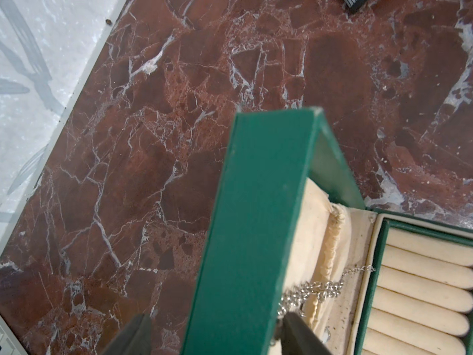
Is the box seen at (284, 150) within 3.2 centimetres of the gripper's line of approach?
No
